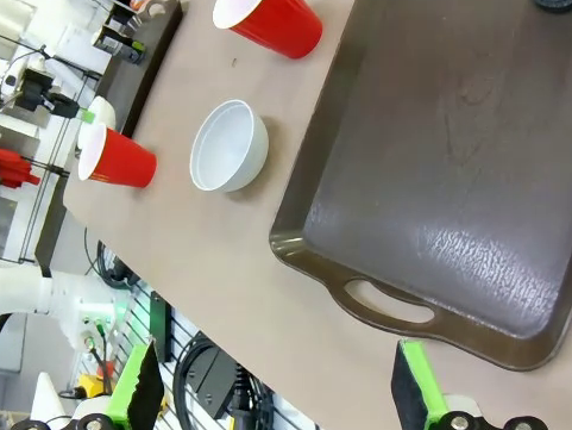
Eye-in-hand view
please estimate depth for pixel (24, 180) 342.9 centimeters
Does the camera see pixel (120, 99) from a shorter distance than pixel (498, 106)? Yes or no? No
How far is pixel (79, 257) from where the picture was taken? 312.6 centimeters
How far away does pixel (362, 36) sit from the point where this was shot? 43.3 centimeters
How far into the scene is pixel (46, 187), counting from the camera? 370.4 centimeters
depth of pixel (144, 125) 77.6 centimeters
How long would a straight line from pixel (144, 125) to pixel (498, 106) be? 64.1 centimeters
